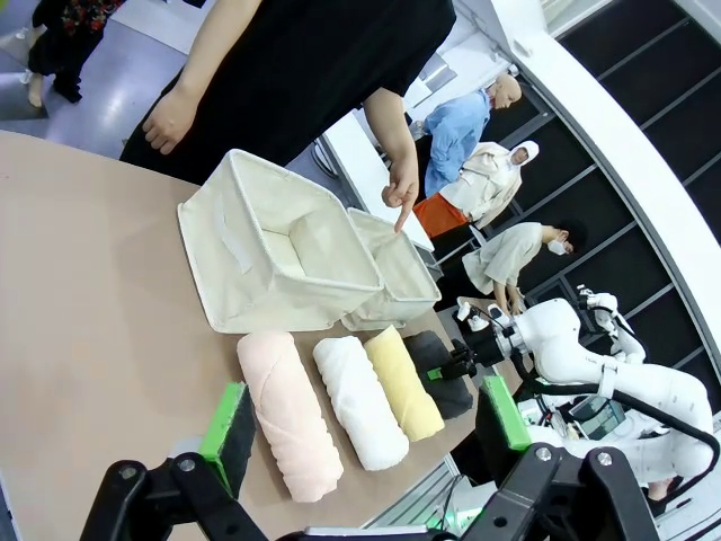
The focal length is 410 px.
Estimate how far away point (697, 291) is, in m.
3.015
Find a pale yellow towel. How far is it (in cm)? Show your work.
Location: (414, 408)
Edge pixels: (377, 336), (428, 436)
Size in the image = sqrt((428 - 377)**2 + (436 - 336)**2) = 112 px
Real size ~ 20.6 cm
Depth = focal length * real size / size in the image = 410 * 20.6 / 112 = 75.4 cm
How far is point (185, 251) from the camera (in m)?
0.539
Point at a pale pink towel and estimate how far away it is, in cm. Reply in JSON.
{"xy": [291, 422], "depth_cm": 44.7}
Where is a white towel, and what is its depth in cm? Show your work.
Location: (362, 406)
Edge pixels: (328, 338), (391, 466)
Size in the image = sqrt((391 - 328)**2 + (466 - 338)**2) = 143 px
Real size ~ 21.3 cm
Depth = focal length * real size / size in the image = 410 * 21.3 / 143 = 61.1 cm
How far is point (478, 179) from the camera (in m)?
2.823
